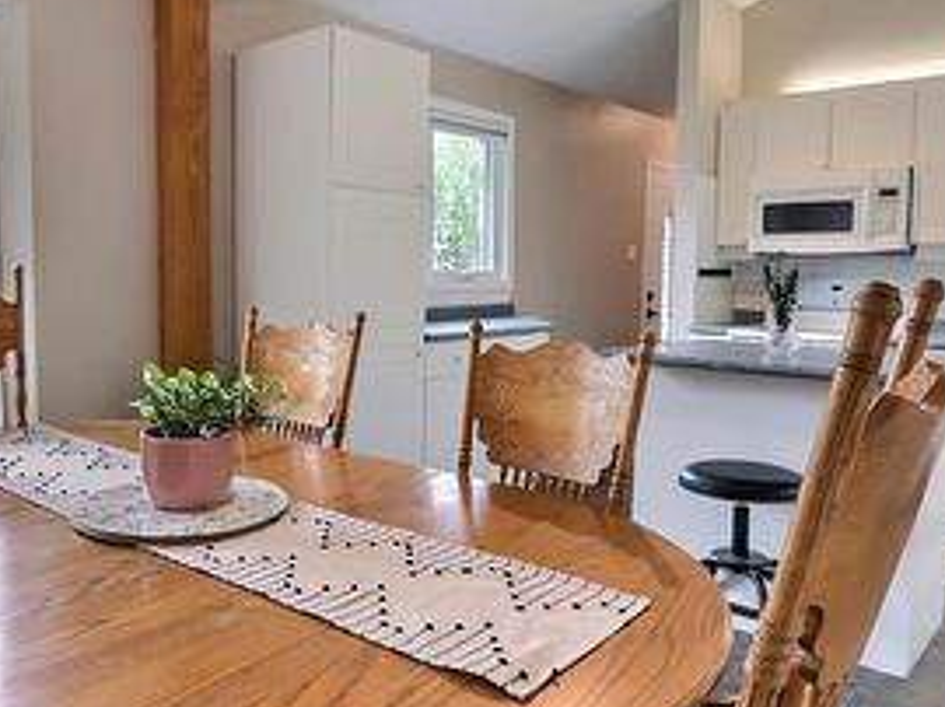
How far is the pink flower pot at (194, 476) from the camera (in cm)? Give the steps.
Edge pixels: (142, 471), (236, 471)
Real size: about 15.4 cm
Apparent size = 236 - 142 = 94 px
Focal length: about 850 px
Distance = focal length * real size / apparent size = 850 * 15.4 / 94 = 139.3 cm
